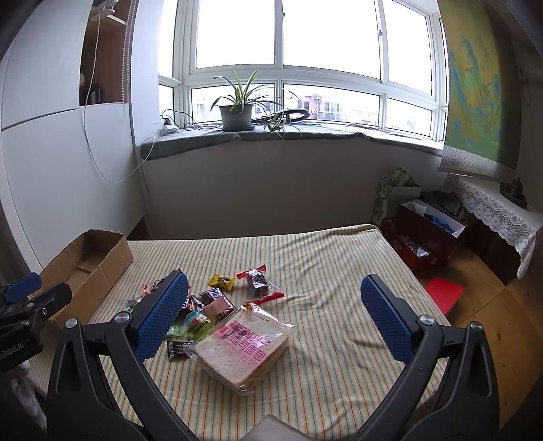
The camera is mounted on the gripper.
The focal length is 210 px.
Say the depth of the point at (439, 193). 34.2 inches
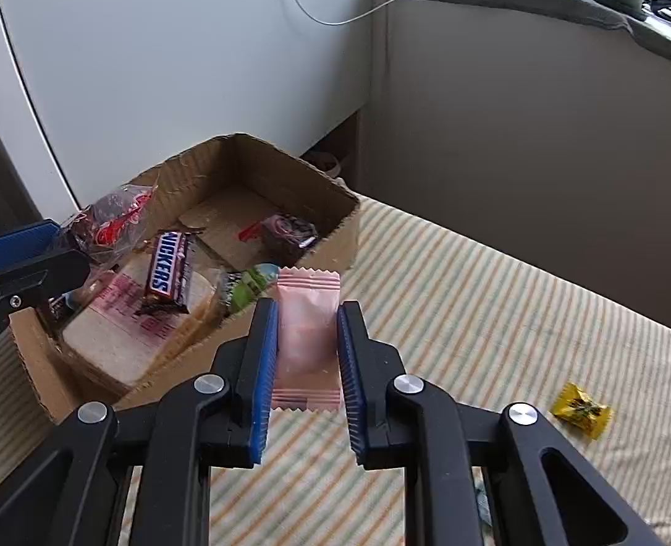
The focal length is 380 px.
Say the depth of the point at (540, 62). 19.8 inches
